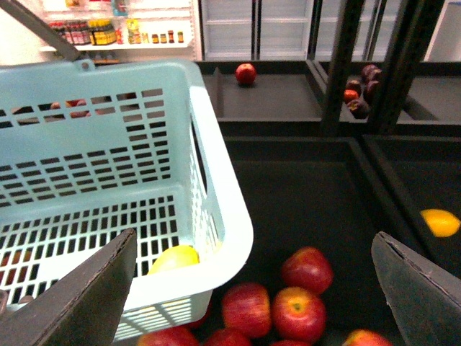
[request] In the camera's view, shifting the gripper which way, right or left, would widen the sideways gap to the lemon seen at (178, 256)?
[reply] right
[request] In normalised coordinates running from -1 at the right edge to +1 at the left edge, is the basket seen at (133, 155)'s horizontal coordinate negative or positive?
[reply] positive
